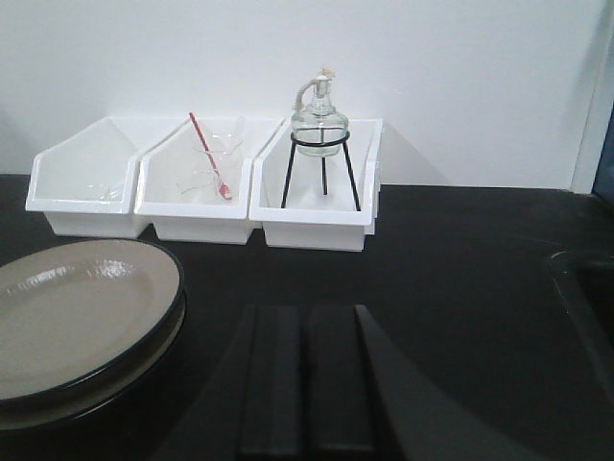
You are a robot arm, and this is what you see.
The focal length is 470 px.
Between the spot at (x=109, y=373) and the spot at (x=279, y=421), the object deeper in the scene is the spot at (x=109, y=373).
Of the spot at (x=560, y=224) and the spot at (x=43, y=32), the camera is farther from the spot at (x=43, y=32).
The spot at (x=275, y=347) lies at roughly 97 mm from the camera.
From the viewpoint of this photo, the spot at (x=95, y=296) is 484 mm away.
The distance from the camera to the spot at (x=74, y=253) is 522 mm.
